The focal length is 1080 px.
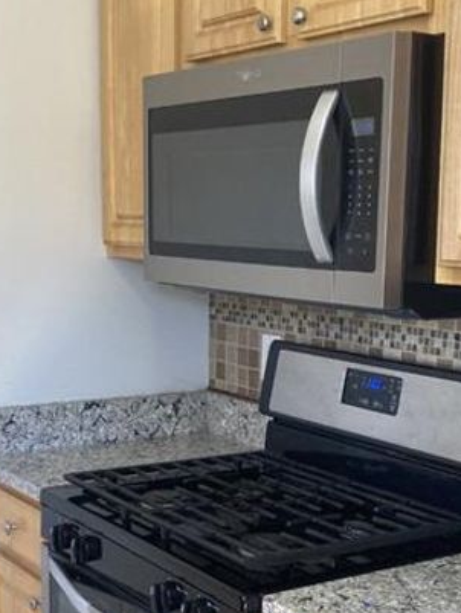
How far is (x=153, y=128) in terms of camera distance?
2307 mm

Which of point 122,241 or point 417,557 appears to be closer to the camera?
point 417,557

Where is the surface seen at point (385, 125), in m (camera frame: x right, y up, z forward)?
(0.24, 0.28, 1.72)

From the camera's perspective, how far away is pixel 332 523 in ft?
6.18

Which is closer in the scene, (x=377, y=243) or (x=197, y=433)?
(x=377, y=243)

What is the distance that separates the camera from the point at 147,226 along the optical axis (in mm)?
2366

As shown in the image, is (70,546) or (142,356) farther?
(142,356)

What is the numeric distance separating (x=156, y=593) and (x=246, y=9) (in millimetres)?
1097

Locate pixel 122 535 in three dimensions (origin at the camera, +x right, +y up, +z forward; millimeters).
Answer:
(-188, -400, 1847)

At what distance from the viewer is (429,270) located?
5.78 ft

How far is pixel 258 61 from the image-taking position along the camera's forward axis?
1.97 meters

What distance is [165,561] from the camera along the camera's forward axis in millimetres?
1720

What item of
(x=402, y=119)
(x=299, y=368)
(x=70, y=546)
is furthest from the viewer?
(x=299, y=368)

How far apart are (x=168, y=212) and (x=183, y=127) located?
7.3 inches

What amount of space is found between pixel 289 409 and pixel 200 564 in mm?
756

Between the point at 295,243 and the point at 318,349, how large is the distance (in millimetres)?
483

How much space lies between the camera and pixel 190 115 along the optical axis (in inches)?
85.9

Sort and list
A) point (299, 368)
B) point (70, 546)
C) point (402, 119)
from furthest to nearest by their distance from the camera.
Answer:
point (299, 368)
point (70, 546)
point (402, 119)

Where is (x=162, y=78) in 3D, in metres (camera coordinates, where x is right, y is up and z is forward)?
(-0.14, 0.46, 2.26)

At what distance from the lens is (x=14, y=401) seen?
2.55 m

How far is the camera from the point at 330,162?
1.79 meters

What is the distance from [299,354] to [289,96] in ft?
2.18

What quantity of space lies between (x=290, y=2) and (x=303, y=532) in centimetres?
94
